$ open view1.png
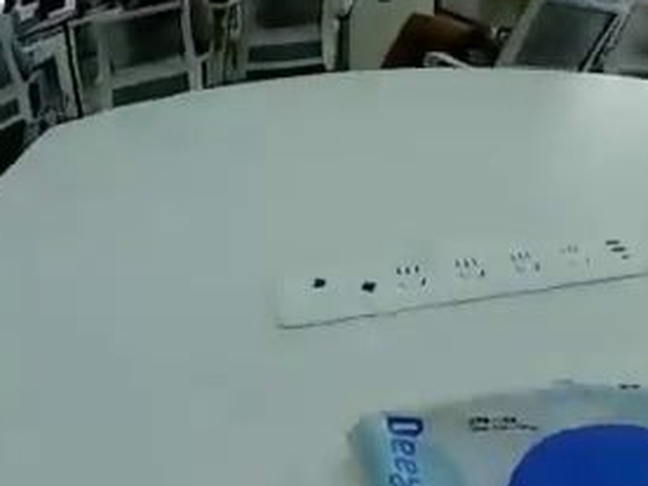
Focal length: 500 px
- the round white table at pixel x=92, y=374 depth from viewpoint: 0.299 metres
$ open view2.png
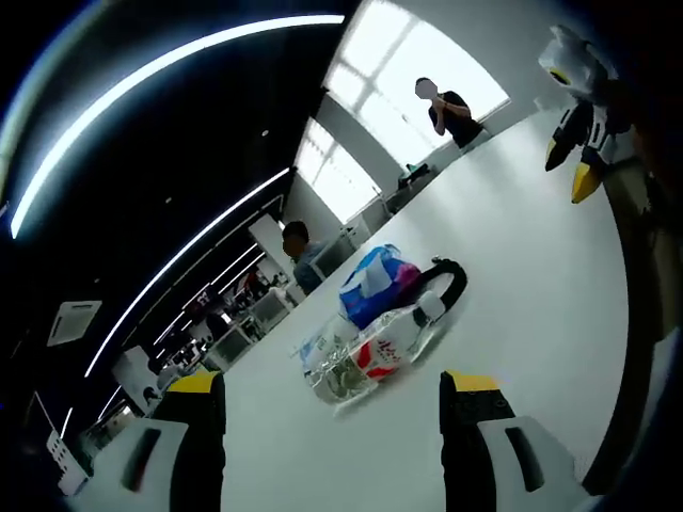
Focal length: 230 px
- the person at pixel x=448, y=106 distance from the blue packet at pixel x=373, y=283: 1.892 metres
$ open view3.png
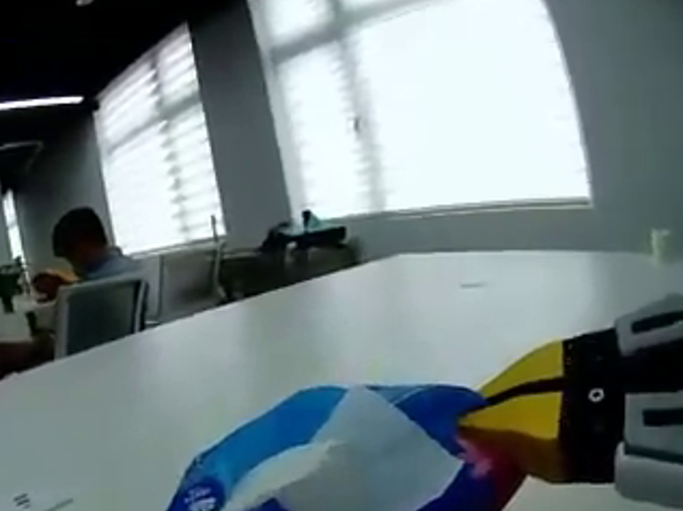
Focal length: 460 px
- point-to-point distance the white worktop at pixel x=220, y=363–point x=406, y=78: 2.061 metres
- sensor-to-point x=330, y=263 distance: 2.434 metres
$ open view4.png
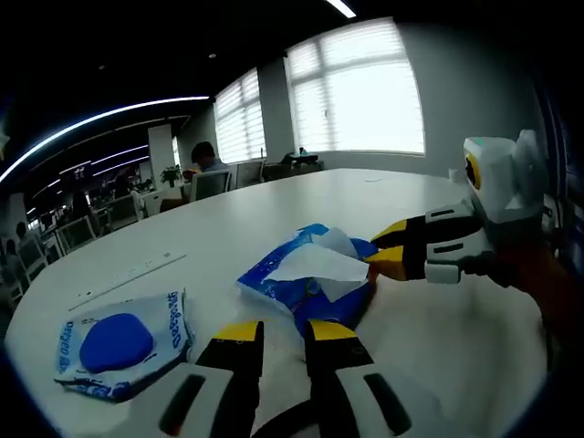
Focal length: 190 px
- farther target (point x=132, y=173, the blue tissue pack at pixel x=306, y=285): point x=132, y=173
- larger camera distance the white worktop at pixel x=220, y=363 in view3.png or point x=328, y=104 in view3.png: point x=328, y=104 in view3.png
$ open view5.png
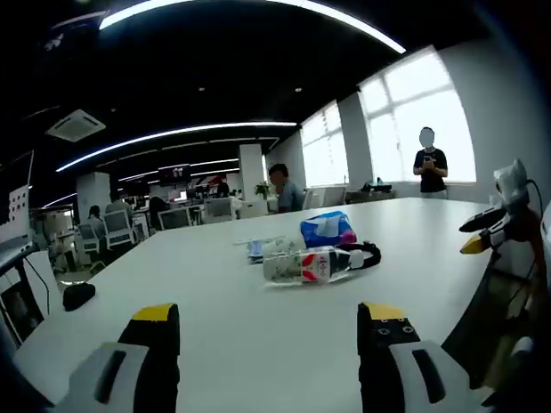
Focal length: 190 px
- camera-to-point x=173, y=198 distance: 3.223 metres
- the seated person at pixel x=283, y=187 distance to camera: 1.872 metres
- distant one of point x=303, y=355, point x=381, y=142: point x=381, y=142
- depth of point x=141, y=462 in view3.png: 0.348 metres
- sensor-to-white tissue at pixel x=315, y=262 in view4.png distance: 0.150 metres
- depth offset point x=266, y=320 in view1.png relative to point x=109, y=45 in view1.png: -2.025 metres
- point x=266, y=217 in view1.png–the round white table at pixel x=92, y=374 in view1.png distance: 0.200 metres
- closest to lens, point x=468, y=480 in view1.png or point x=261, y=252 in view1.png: point x=468, y=480 in view1.png
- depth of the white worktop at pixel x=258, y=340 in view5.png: 0.177 metres
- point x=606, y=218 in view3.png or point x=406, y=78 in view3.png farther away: point x=406, y=78 in view3.png
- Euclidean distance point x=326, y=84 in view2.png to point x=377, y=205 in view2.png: 1.942 metres
